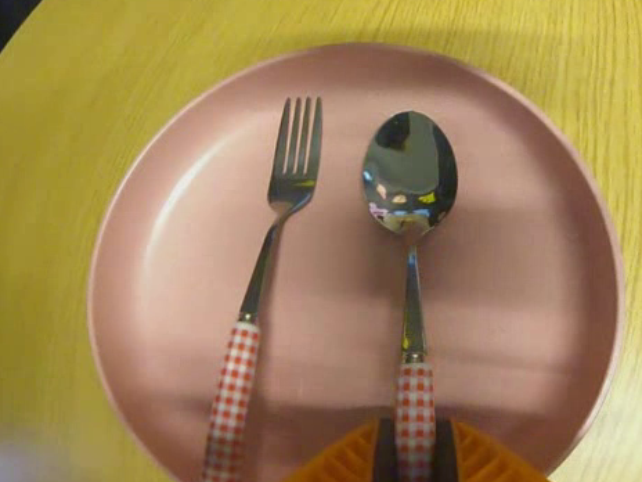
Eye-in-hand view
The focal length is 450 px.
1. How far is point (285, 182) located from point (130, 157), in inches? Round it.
4 in
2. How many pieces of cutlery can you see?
There are two pieces of cutlery.
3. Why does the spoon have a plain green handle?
The spoon's handle isn't plain green; it has a red and white checked pattern.
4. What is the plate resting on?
A yellowish wood-grain table
